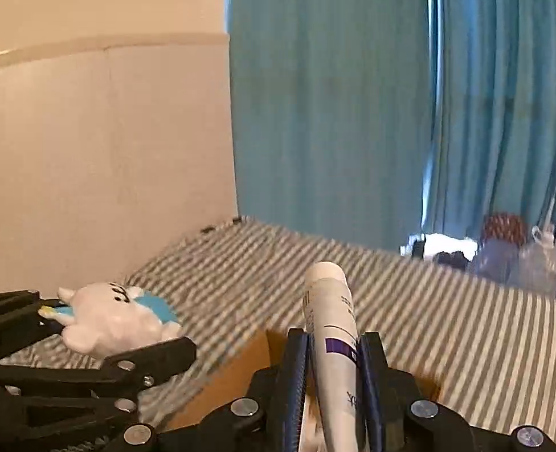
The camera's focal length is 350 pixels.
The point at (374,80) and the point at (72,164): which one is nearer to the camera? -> the point at (72,164)
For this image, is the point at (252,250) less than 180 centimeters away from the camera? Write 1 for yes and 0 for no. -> 1
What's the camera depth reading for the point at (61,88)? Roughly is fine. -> around 53 centimeters
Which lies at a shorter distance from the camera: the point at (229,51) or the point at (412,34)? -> the point at (229,51)
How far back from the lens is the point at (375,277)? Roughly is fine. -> around 62 centimeters
